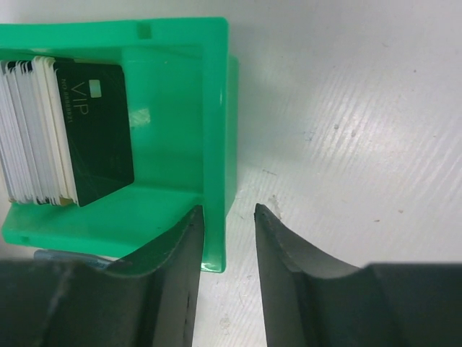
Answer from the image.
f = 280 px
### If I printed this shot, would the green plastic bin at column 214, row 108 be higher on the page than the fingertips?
yes

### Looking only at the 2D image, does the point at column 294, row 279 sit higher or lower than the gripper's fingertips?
lower

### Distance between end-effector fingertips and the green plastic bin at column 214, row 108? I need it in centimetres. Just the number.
5.5

